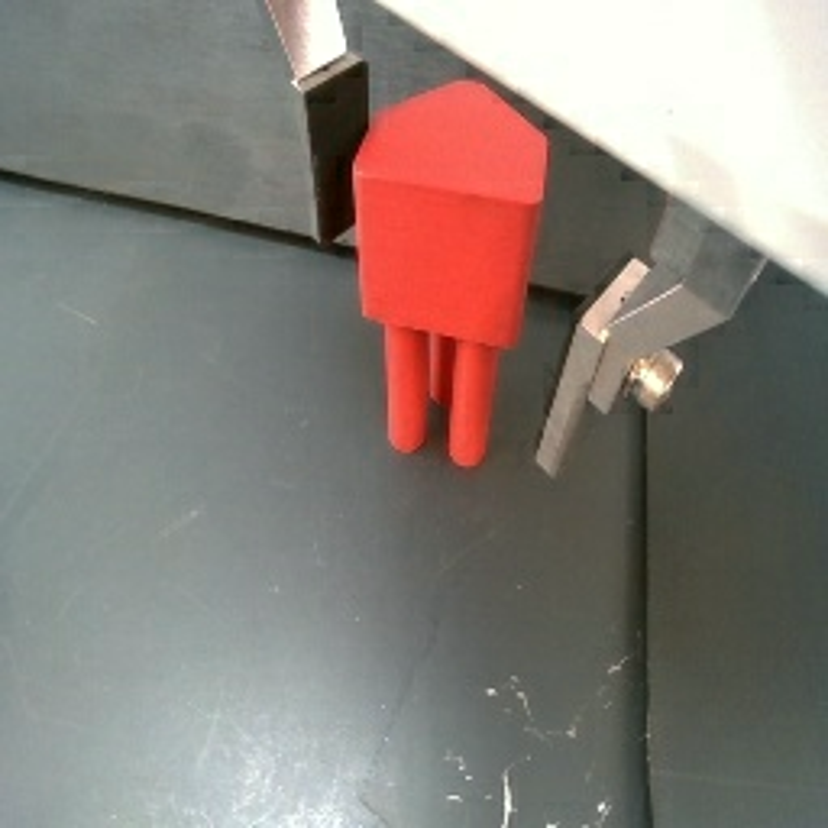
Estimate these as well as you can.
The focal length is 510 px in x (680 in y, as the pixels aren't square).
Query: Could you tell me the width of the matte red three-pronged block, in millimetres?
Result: 51 millimeters
